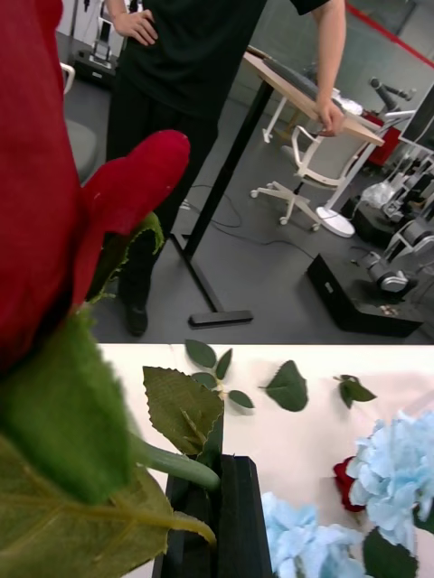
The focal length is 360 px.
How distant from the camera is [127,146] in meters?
1.282

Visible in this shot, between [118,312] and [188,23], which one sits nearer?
[188,23]

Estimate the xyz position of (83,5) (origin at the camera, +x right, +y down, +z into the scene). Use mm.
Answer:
(-1411, -3053, 3767)

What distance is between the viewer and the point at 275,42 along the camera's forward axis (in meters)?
5.128

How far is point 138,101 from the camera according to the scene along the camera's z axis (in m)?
1.183

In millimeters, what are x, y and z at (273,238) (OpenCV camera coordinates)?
(475, -410, 2891)

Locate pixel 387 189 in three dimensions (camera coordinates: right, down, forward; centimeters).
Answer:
(238.2, -138.6, 487.0)

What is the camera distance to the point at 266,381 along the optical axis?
25.23 inches

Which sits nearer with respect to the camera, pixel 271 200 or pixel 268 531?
pixel 268 531

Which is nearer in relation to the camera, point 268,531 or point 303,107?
point 268,531

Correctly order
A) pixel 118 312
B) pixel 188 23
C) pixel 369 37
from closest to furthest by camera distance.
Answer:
pixel 188 23
pixel 118 312
pixel 369 37

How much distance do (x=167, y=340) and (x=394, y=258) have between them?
1.716 m

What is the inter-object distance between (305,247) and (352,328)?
3.121ft

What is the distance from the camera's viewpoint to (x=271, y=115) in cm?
544.1

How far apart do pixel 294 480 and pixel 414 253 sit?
7.335 feet

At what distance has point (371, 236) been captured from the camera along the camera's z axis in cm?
372.2

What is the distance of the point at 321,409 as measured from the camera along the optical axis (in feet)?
2.131

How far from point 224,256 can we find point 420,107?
6.486 ft

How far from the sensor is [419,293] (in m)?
3.264

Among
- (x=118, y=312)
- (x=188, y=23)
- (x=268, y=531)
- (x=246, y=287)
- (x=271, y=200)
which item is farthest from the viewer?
(x=271, y=200)

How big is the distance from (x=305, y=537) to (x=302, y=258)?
2.630m

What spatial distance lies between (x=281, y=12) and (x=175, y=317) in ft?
17.221

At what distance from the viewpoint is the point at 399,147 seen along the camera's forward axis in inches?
211.64
